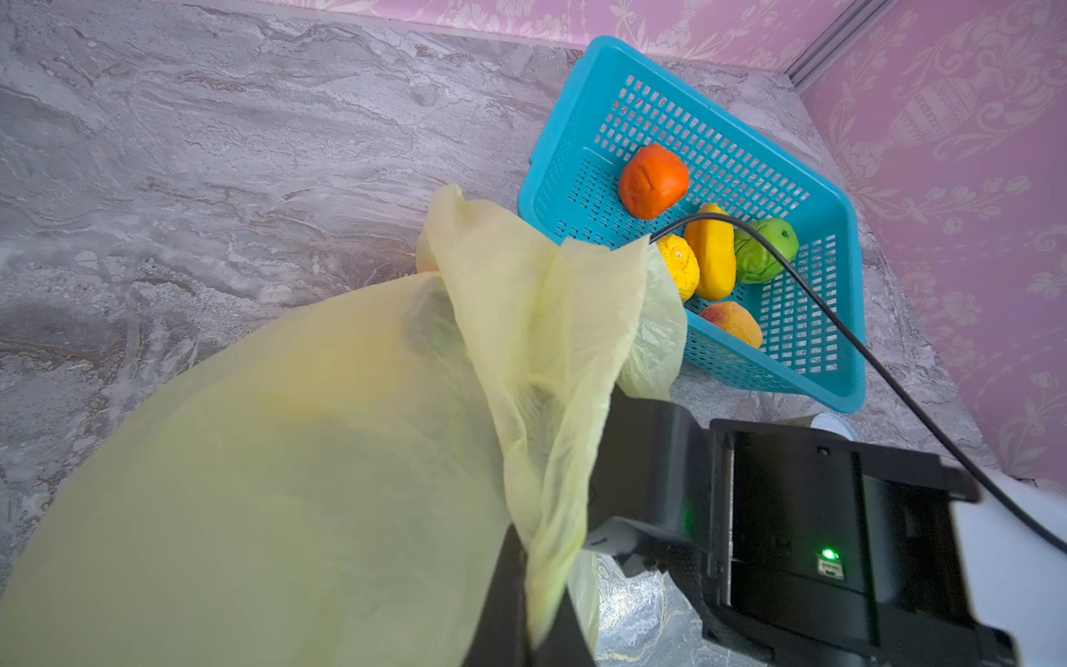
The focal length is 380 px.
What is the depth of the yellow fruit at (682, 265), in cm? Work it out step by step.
Actual size ≈ 5.7 cm
Endpoints: (669, 235), (694, 290)
Apparent size = √((694 − 669)² + (290 − 235)²) = 60 px
Depth = focal length × actual size ÷ apparent size = 380 × 5.7 ÷ 60 = 36.1 cm
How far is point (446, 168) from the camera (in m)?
0.401
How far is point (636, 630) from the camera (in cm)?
31.5
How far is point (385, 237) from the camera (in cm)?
35.6
